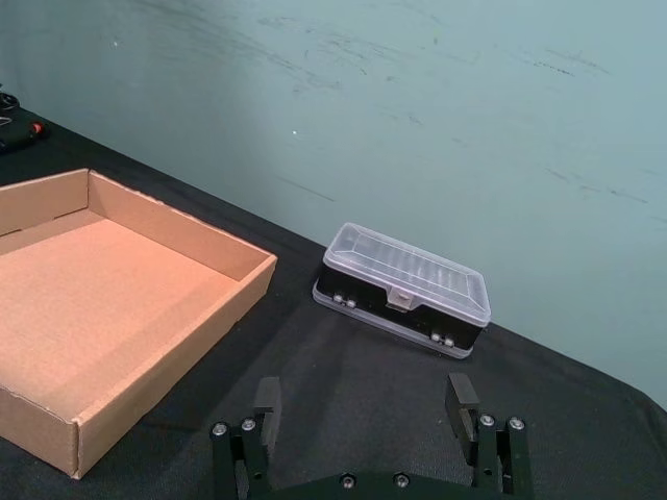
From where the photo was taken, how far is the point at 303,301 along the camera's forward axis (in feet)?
1.232

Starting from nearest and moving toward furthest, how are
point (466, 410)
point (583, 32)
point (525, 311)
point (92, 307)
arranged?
point (466, 410)
point (92, 307)
point (583, 32)
point (525, 311)

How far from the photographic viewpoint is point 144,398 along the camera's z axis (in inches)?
8.69

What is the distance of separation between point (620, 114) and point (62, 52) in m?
1.016

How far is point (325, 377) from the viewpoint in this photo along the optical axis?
0.301 meters

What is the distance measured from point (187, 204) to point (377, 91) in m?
0.365

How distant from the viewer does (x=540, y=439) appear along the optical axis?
12.43 inches

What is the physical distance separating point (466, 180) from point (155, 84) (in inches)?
23.94

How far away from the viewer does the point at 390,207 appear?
71.6cm

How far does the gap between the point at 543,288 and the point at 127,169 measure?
642 millimetres

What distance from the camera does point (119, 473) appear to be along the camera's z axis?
0.200 meters

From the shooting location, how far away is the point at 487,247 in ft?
2.241

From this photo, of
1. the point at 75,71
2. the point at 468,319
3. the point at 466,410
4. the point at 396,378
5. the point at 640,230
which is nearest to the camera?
the point at 466,410

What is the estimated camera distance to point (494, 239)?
674mm

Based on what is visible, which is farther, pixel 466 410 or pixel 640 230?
pixel 640 230

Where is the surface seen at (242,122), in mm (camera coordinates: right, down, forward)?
(-166, -236, 752)

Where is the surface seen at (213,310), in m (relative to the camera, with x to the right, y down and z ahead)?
(-0.077, 0.039, 0.265)

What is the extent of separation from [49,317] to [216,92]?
587 mm

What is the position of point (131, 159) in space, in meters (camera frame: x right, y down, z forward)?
(-0.251, -0.114, 0.510)

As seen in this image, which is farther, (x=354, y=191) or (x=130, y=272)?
(x=354, y=191)

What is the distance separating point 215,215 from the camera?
45.9 cm

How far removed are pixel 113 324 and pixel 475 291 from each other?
0.307 metres

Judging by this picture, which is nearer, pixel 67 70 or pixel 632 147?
pixel 632 147
